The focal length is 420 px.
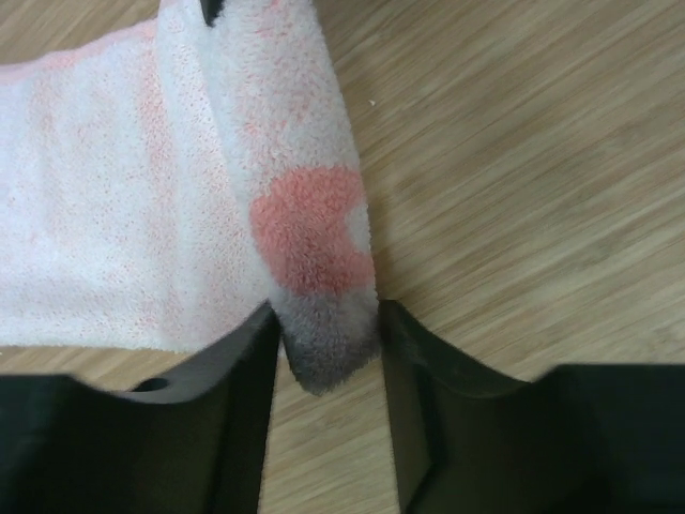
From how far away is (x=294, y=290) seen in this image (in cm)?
12.8

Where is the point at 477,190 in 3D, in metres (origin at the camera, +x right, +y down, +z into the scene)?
(0.045, -0.023, 0.142)

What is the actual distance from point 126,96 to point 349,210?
0.100 meters

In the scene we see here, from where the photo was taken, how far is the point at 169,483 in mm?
54

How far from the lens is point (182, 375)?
8.1 centimetres

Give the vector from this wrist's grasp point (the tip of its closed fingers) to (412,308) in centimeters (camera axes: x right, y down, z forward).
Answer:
(2.8, 0.0, 0.2)

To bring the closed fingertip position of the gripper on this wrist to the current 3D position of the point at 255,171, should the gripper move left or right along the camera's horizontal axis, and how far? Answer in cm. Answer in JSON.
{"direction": "left", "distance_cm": 2.3}

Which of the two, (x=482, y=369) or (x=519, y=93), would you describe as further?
(x=519, y=93)

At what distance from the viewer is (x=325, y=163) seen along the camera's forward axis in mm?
125

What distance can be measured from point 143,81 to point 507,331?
15.9cm

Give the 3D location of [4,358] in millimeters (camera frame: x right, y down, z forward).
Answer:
(-171, 50, 209)

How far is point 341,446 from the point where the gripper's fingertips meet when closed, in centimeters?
5.6

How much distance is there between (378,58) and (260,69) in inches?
1.93

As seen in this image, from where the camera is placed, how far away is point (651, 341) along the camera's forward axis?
0.428 ft

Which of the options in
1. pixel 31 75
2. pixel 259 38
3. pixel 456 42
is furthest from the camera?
pixel 31 75

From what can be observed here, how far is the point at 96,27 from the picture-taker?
179mm

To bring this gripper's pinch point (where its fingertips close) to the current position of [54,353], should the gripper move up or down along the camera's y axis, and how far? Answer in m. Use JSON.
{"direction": "down", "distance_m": 0.027}

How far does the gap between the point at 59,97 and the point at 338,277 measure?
137 millimetres

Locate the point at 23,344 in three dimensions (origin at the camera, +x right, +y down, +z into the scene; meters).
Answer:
(-0.141, 0.037, 0.183)

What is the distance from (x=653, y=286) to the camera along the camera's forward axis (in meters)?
0.129

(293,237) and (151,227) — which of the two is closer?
(293,237)

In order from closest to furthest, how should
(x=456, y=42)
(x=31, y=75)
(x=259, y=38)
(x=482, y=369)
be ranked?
(x=482, y=369), (x=259, y=38), (x=456, y=42), (x=31, y=75)

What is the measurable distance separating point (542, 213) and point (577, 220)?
0.035 feet

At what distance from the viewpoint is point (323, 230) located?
12.7 cm

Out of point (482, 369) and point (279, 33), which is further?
point (279, 33)

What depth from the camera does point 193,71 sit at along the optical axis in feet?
0.471

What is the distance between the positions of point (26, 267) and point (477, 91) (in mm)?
191
